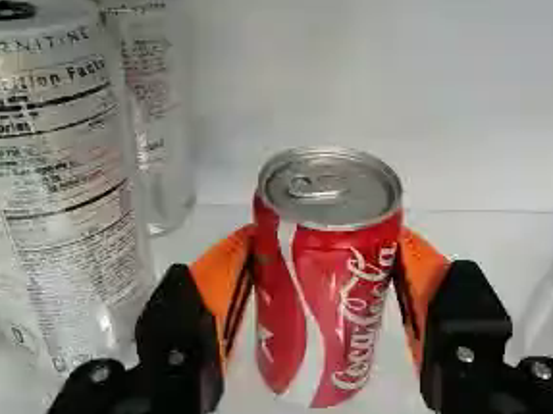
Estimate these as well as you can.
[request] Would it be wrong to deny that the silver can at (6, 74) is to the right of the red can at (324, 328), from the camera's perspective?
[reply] No.
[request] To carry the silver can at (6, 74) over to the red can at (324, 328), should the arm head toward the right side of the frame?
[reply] Yes.
